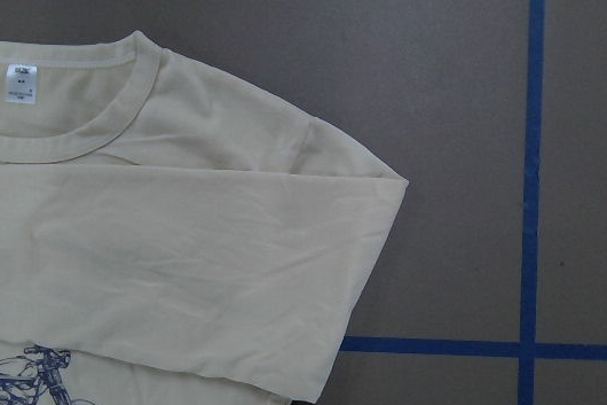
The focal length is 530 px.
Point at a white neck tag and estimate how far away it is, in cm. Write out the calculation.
Position in the image: (22, 80)
Endpoints: (21, 64), (21, 102)
Span in the image = 102 - 64 = 38 px
True span ~ 2.6 cm
Depth = focal length * true span / span in the image = 530 * 2.6 / 38 = 36.3 cm
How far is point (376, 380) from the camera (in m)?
0.35
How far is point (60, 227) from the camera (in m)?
0.36
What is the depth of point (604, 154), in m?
0.35
